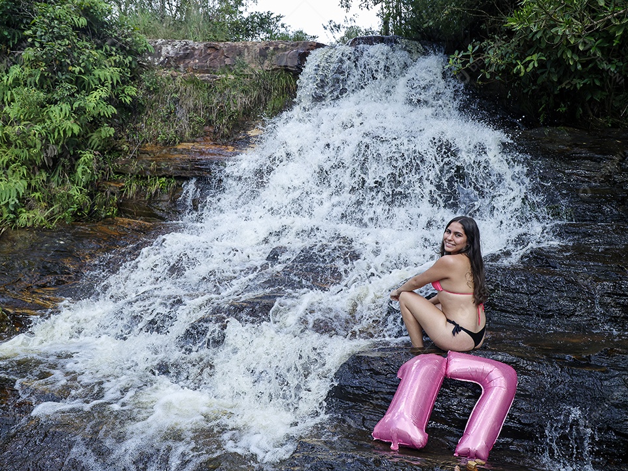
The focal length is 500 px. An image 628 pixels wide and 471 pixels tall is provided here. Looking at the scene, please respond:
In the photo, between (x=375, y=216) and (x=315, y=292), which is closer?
(x=315, y=292)

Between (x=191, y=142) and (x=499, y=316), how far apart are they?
6.73 metres

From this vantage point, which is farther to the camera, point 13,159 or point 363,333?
point 13,159

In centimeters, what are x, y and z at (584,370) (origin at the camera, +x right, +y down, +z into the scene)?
(202, 101, 376)

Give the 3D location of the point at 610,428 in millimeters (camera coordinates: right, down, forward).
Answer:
(2066, 1349, 3512)

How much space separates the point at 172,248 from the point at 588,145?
20.6 ft

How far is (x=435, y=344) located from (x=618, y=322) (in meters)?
1.88

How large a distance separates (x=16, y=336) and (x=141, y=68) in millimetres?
6880

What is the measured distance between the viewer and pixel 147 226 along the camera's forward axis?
26.5 feet

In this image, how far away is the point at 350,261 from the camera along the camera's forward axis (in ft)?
20.4

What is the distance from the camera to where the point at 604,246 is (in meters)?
5.83

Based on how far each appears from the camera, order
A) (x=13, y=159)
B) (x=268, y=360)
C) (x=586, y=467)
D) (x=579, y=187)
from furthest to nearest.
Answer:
(x=13, y=159)
(x=579, y=187)
(x=268, y=360)
(x=586, y=467)

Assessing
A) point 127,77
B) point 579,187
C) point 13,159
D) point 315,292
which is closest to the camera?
point 315,292

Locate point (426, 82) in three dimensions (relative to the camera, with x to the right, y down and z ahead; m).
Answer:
(2.29, -3.11, 10.18)

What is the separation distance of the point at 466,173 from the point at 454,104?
8.66 ft

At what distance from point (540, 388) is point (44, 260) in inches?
252

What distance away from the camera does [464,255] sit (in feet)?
13.2

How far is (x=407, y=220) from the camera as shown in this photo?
732 centimetres

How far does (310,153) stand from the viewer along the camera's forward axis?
878cm

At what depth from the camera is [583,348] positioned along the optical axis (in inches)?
161

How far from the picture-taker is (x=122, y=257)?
7068 millimetres

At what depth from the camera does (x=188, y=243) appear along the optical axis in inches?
281

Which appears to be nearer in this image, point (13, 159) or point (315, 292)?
point (315, 292)
